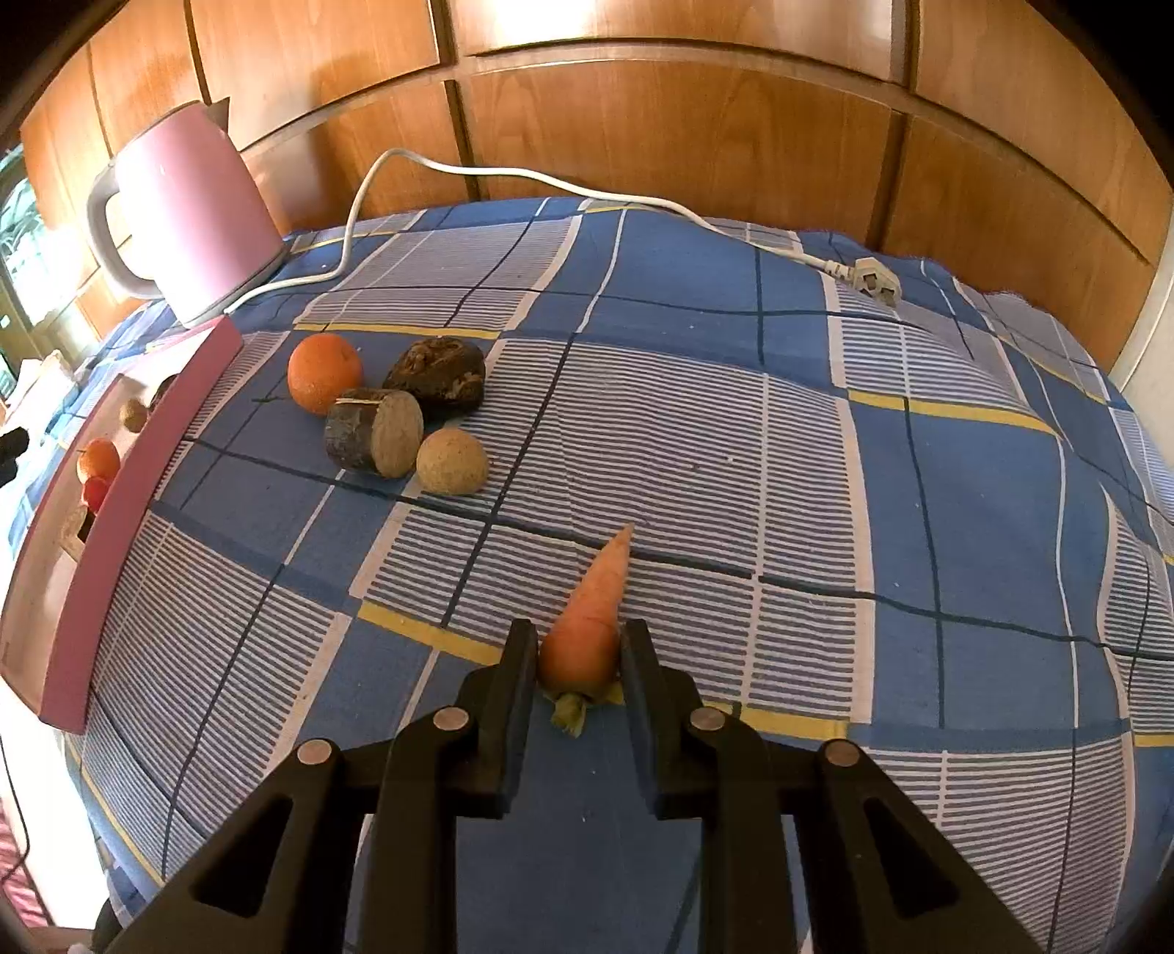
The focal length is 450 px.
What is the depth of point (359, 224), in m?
0.366
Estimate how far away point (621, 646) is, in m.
0.115
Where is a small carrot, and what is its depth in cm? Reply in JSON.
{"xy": [580, 647], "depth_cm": 11.4}
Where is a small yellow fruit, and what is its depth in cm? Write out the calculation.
Location: (450, 461)
Endpoints: (416, 461), (489, 461)
Apparent size = 489 - 416 = 73 px
Real size ≈ 2.7 cm
Distance from the camera = focal length · real size / apparent size = 450 · 2.7 / 73 = 16.6 cm
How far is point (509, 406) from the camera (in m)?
0.195
